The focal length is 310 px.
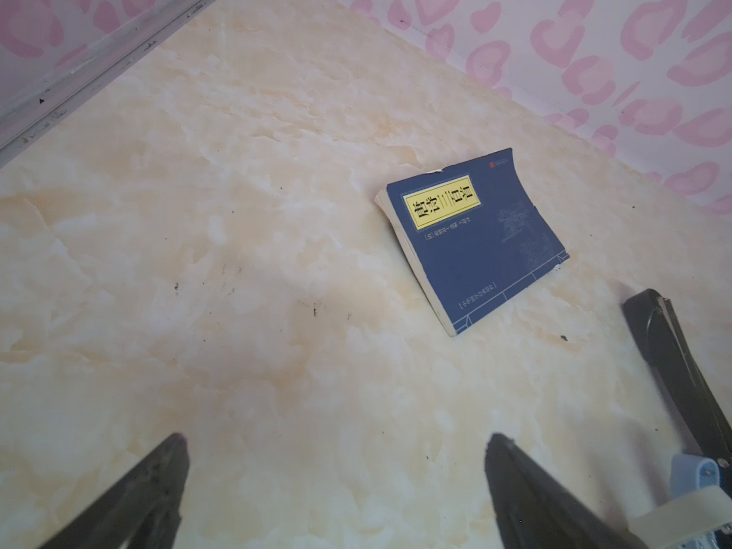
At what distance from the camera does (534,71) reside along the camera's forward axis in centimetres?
49.0

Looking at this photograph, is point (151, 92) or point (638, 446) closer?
point (151, 92)

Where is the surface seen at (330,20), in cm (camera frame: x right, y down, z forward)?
(-4.9, -31.6, 41.1)

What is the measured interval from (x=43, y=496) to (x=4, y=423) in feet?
0.133

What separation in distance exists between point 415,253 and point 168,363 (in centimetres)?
19.2

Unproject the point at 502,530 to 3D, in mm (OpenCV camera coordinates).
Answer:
(37, 65, 90)

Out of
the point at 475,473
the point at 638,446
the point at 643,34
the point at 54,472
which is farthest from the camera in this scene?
the point at 643,34

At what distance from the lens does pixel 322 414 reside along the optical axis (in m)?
0.199

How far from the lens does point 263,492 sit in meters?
0.170

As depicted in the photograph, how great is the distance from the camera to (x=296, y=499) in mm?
175

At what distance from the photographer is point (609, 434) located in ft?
0.925

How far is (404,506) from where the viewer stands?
0.196m

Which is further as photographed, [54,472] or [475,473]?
[475,473]

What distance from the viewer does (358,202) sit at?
0.944 ft

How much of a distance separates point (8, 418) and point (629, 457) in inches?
16.71

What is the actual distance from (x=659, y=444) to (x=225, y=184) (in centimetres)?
42.4

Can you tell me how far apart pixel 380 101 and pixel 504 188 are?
6.62 inches

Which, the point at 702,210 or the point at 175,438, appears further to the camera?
the point at 702,210

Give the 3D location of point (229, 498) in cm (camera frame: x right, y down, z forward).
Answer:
(-7.5, 11.4, 16.3)

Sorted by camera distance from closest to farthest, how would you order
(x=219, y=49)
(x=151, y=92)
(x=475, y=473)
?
(x=475, y=473) → (x=151, y=92) → (x=219, y=49)

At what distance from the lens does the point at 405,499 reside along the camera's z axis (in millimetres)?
198

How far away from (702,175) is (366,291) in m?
0.630

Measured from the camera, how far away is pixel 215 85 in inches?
11.27
